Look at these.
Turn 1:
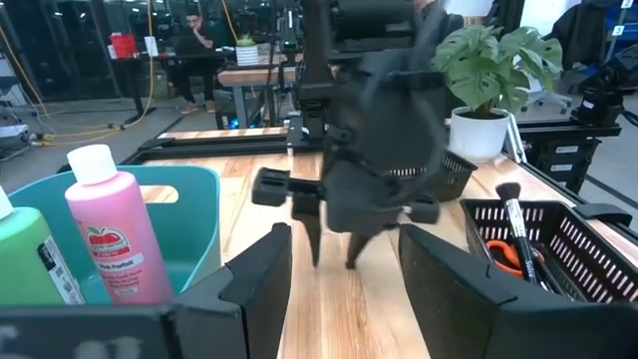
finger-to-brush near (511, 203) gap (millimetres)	310
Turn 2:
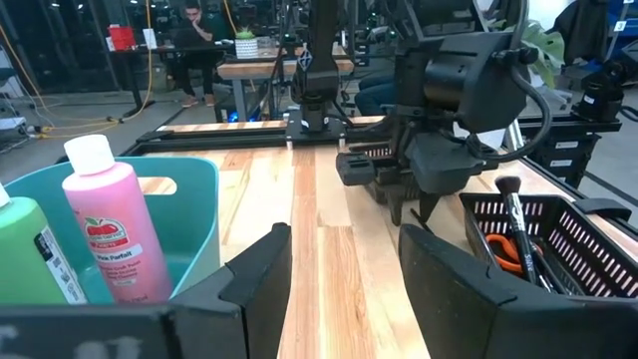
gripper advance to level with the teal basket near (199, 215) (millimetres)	213
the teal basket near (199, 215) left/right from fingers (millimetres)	left 140
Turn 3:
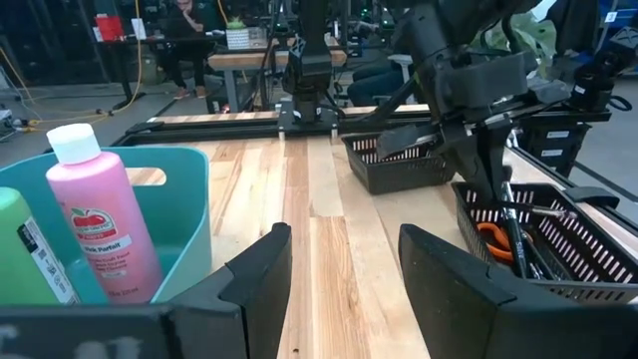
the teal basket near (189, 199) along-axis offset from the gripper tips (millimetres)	211
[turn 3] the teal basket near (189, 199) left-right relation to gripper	left
